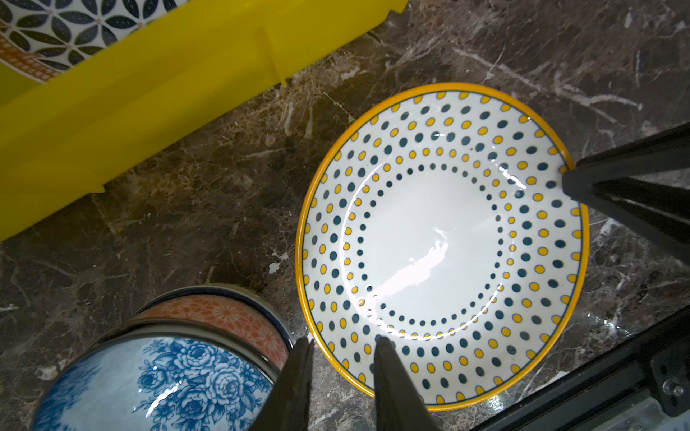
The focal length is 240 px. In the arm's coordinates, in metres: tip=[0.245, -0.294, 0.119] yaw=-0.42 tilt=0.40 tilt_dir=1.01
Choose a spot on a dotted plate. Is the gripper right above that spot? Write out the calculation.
Dotted plate: at (444, 234)
Going straight down, the gripper lands at: (332, 285)
Offset right in the picture ≈ 0.087 m
Offset up in the picture ≈ 0.031 m
Picture right, in the arm's axes = (cos(yaw), sin(yaw)) = (cos(-0.42), sin(-0.42)) = (0.913, -0.408)
Picture up, in the arm's axes = (-sin(yaw), cos(yaw)) = (0.408, 0.913)
Move = offset right · picture right + offset up · picture up = 0.087 · (0.913, -0.408) + 0.031 · (0.408, 0.913) = (0.092, -0.007) m
Goal = tip + move = (0.245, -0.294) + (0.092, -0.007) = (0.337, -0.301) m
Distance to move = √(0.092² + (-0.007)²) = 0.092 m
Lined up (within 0.02 m)? 0.092 ≥ 0.02, so no
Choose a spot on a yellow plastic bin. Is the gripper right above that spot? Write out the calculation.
Yellow plastic bin: at (82, 126)
Going straight down, the gripper lands at: (332, 285)
Offset right in the picture ≈ -0.107 m
Offset up in the picture ≈ 0.086 m
Picture right, in the arm's axes = (cos(yaw), sin(yaw)) = (cos(-0.42), sin(-0.42)) = (0.913, -0.408)
Picture up, in the arm's axes = (-sin(yaw), cos(yaw)) = (0.408, 0.913)
Move = offset right · picture right + offset up · picture up = -0.107 · (0.913, -0.408) + 0.086 · (0.408, 0.913) = (-0.063, 0.122) m
Goal = tip + move = (0.245, -0.294) + (-0.063, 0.122) = (0.182, -0.172) m
Distance to move = √((-0.063)² + 0.122²) = 0.137 m
Lined up (within 0.02 m)? 0.137 ≥ 0.02, so no
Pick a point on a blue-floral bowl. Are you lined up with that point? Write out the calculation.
Blue-floral bowl: at (149, 383)
Going straight down, the gripper lands at: (332, 285)
Offset right in the picture ≈ -0.115 m
Offset up in the picture ≈ -0.050 m
Picture right, in the arm's axes = (cos(yaw), sin(yaw)) = (cos(-0.42), sin(-0.42)) = (0.913, -0.408)
Picture up, in the arm's axes = (-sin(yaw), cos(yaw)) = (0.408, 0.913)
Move = offset right · picture right + offset up · picture up = -0.115 · (0.913, -0.408) + (-0.050) · (0.408, 0.913) = (-0.125, 0.001) m
Goal = tip + move = (0.245, -0.294) + (-0.125, 0.001) = (0.120, -0.293) m
Distance to move = √((-0.125)² + 0.001²) = 0.125 m
Lined up (within 0.02 m)? 0.125 ≥ 0.02, so no
